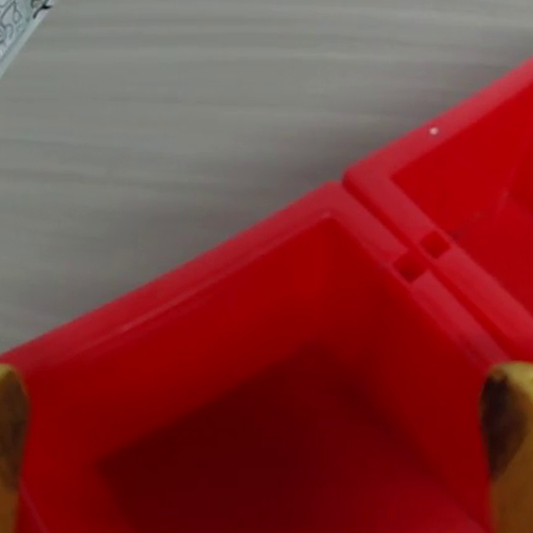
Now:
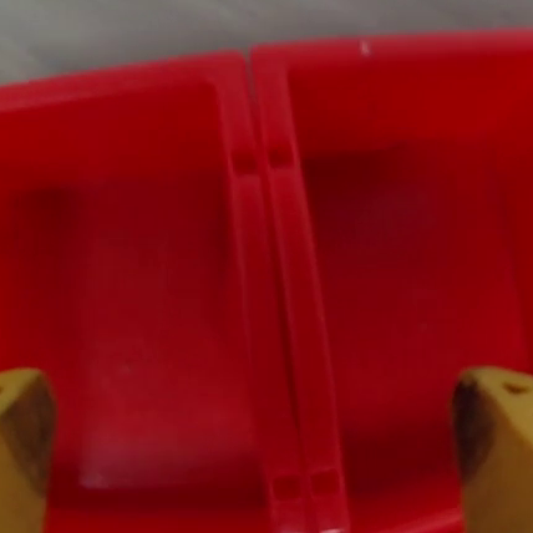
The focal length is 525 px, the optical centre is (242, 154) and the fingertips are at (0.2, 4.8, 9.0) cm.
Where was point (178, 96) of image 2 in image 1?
[299, 248]
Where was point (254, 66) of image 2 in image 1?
[356, 187]
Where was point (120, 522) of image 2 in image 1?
out of view
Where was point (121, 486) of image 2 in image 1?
out of view
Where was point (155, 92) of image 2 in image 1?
[279, 251]
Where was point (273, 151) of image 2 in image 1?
[426, 245]
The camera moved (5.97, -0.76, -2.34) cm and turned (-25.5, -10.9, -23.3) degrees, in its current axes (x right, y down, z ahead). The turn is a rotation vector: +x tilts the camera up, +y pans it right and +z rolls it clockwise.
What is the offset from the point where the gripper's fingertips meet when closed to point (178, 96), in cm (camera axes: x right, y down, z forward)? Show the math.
Match in image 1: (299, 248)
Lens distortion: small
Without the rotation = (299, 248) rotated by (25.5, 10.9, 23.3) degrees = (408, 52)
Disparity in x = 408 - 178 = 230 px
Pixels from centre = 408 - 242 = 166 px
Depth = (focal length * move right - pixels from centre * move ahead) / disparity = (525 * 5.97 - 166 * (-2.34)) / 230 = (3134.25 - (-388.44)) / 230 = 3522.69 / 230 = 15.3 cm
Right of the camera = (x - centre x) * depth / focal length = (178 - 242) * 15.3 / 525 = -1.9 cm
Down from the camera = (y - centre y) * depth / focal length = (96 - 154) * 15.3 / 525 = -1.7 cm
From the fingertips = (right, down, depth) - fingertips = (-1.9, -1.7, 15.3) - (0.2, 4.8, 9.0) = (-2.1, -6.5, 6.3) cm
Between the fingers? no
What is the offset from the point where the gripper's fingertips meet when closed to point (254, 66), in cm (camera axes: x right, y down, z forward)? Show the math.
Match in image 1: (356, 187)
Lens distortion: small
Without the rotation = (356, 187) rotated by (25.5, 10.9, 23.3) degrees = (500, 16)
Disparity in x = 500 - 254 = 246 px
Pixels from centre = 500 - 242 = 258 px
Depth = (focal length * move right - pixels from centre * move ahead) / disparity = (525 * 5.97 - 258 * (-2.34)) / 246 = (3134.25 - (-603.72)) / 246 = 3737.97 / 246 = 15.2 cm
Right of the camera = (x - centre x) * depth / focal length = (254 - 242) * 15.2 / 525 = 0.3 cm
Down from the camera = (y - centre y) * depth / focal length = (66 - 154) * 15.2 / 525 = -2.5 cm
From the fingertips = (right, down, depth) - fingertips = (0.3, -2.5, 15.2) - (0.2, 4.8, 9.0) = (0.1, -7.3, 6.2) cm
Between the fingers? no
